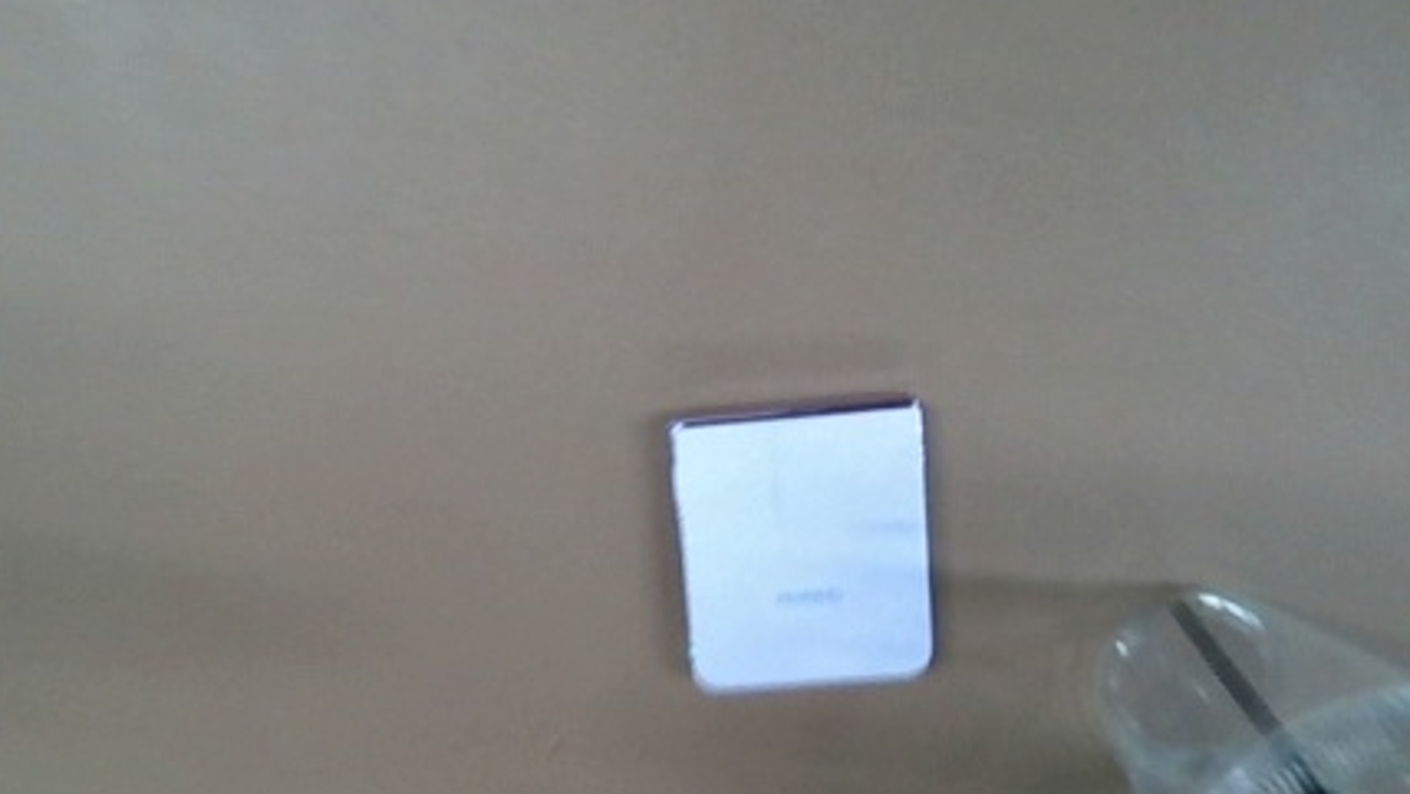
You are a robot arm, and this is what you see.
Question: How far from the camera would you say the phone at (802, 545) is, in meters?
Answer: 0.393 meters

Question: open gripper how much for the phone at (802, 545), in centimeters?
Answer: 7.7 centimeters

